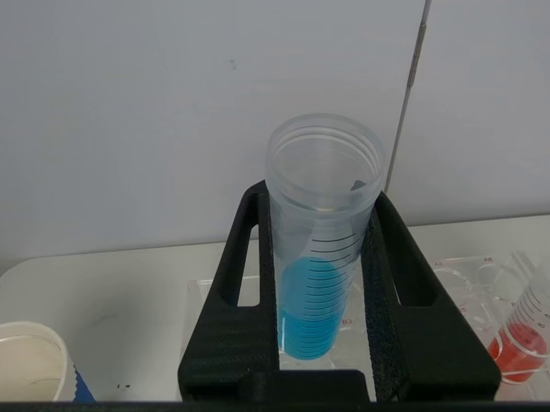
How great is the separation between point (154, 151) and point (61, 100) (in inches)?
2.92

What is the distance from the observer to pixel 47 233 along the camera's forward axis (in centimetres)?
35.7

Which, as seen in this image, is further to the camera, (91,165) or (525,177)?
(525,177)

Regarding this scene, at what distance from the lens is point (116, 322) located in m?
0.330

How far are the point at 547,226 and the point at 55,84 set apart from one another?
1.584 feet

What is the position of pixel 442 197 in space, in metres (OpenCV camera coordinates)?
(0.170, -0.009, 0.371)

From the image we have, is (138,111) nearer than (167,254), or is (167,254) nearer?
(138,111)

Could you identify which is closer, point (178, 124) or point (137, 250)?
point (178, 124)

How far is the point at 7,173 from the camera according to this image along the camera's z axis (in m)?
0.308

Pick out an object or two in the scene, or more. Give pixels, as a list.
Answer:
- clear blue-pigment test tube [319, 240]

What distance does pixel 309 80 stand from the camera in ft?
0.903

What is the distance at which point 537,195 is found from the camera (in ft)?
1.274

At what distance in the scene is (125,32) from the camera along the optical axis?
0.795ft

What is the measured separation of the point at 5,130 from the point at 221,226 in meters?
0.192

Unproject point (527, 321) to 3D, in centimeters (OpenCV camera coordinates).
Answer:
(14.4, 6.6, 20.5)

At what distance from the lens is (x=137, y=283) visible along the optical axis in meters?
0.358

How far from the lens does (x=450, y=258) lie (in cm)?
35.9

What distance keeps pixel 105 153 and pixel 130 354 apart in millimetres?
168
